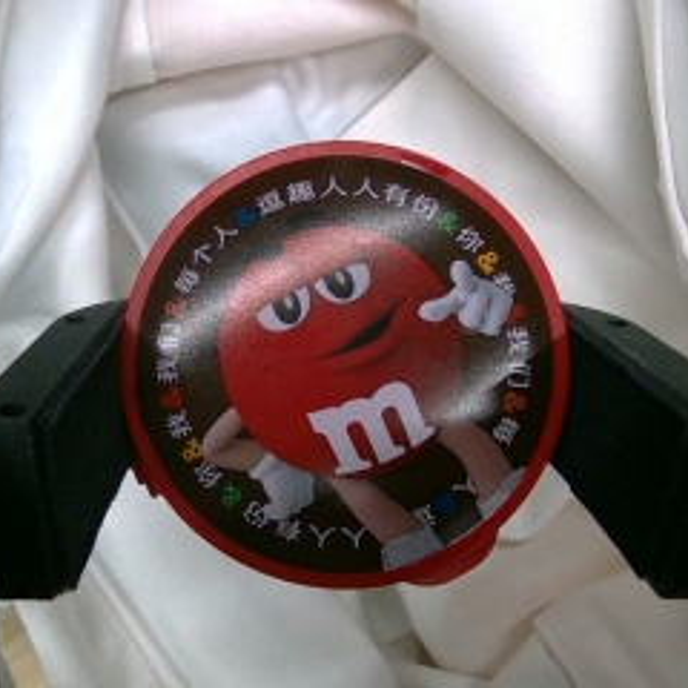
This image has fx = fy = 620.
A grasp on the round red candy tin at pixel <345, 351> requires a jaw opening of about 6.4 cm.
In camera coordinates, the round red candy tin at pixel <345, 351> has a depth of 8.9 cm.
